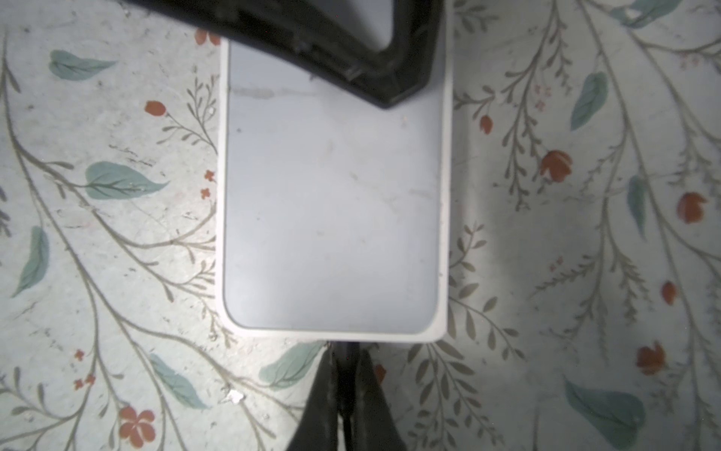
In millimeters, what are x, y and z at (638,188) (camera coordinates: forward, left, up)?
(96, -111, 11)

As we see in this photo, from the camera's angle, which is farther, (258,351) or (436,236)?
(258,351)

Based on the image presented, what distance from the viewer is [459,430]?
97 millimetres

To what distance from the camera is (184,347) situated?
3.87 inches

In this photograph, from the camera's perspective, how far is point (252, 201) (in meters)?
0.080

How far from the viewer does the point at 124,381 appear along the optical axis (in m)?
0.098

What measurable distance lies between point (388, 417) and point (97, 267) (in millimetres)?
117

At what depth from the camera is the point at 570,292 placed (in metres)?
0.097

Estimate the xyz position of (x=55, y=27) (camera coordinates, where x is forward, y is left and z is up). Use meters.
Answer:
(0.100, 0.115, 0.071)

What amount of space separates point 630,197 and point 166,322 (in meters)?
0.184

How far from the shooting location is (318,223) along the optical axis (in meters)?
0.079

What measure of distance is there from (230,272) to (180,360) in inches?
1.93

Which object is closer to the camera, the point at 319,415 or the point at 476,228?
the point at 319,415

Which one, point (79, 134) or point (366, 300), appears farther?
point (79, 134)

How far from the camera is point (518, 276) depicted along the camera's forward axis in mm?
97

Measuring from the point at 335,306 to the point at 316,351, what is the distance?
0.031 metres

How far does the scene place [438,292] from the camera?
0.247 ft
